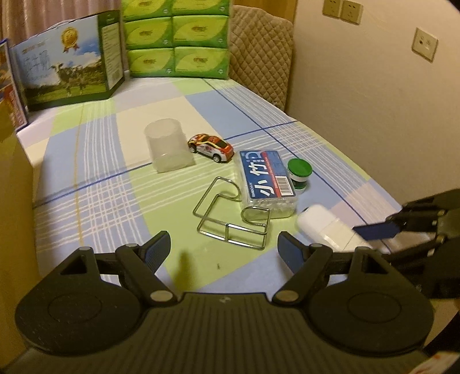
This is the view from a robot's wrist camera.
gripper opening for the frosted cup (centimeters): 5.3
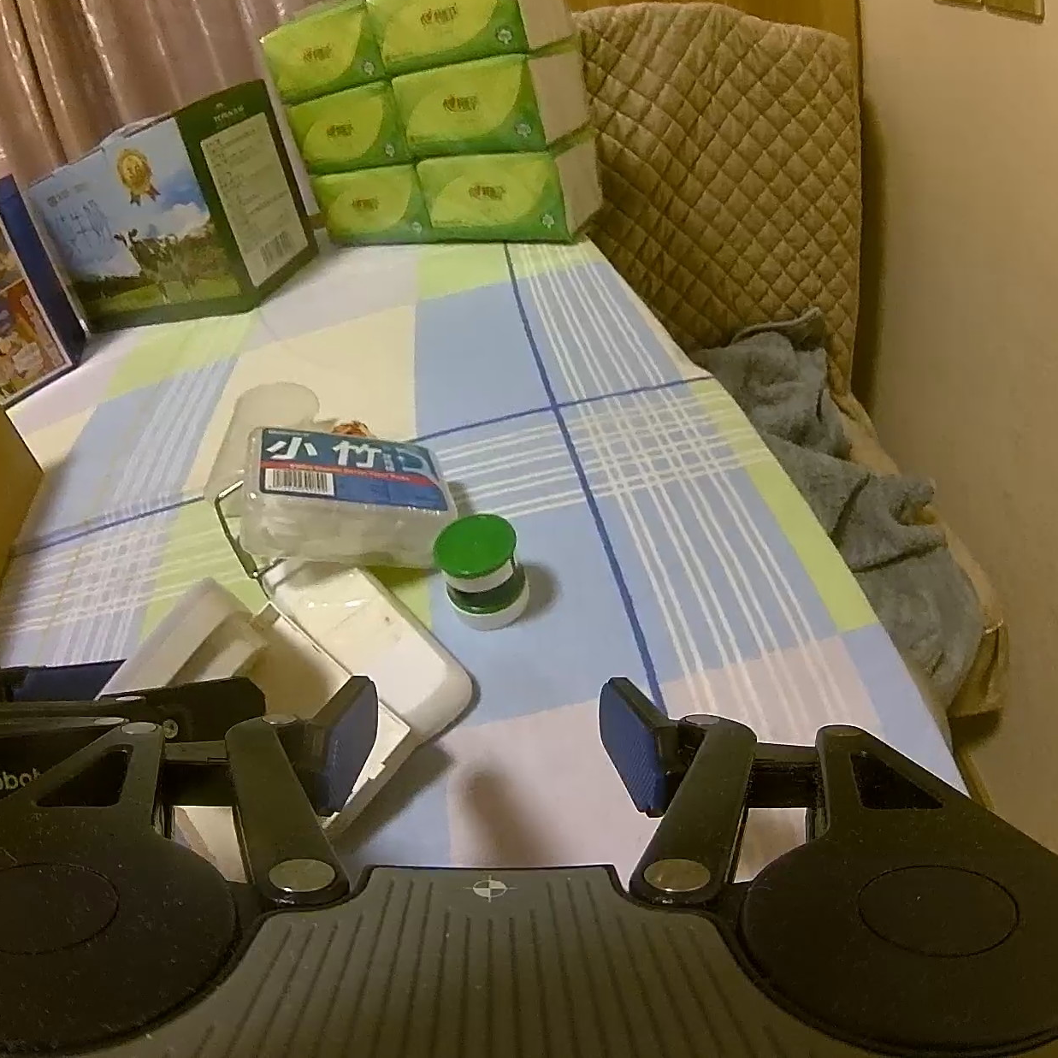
gripper opening for the small green-lidded jar (centimeters): 2.7
